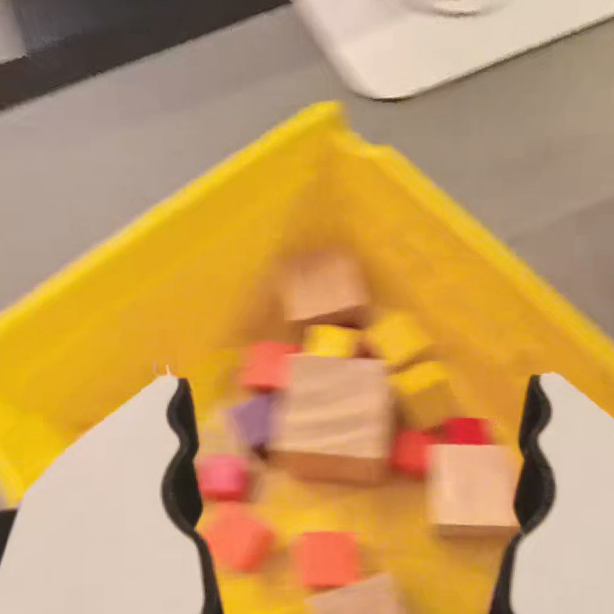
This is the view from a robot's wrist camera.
Is point (288, 170) further away from the camera than point (533, 65)? Answer yes or no.
Answer: No
Give the depth of the yellow box near (142, 243) relative to the camera. Tell me briefly.
Answer: Looks like 28.2 centimetres.
I'm wondering how far point (112, 131) is from the yellow box near (142, 243). Tell me briefly.
Answer: Best guess: 20.4 centimetres.
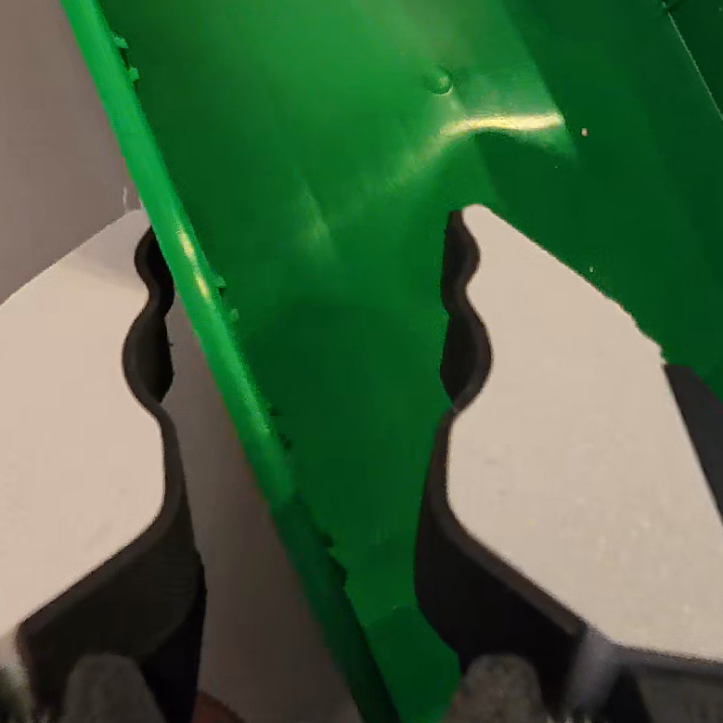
Is point (92, 649) further away from the camera than point (96, 127)? Answer yes or no.
Answer: No
Give the depth of point (474, 220) relative to the camera. Tell me briefly.
Answer: Looks like 12.0 centimetres.
I'm wondering how far point (436, 313) is from point (96, 127). Tell me briefly.
Answer: Best guess: 10.9 centimetres.
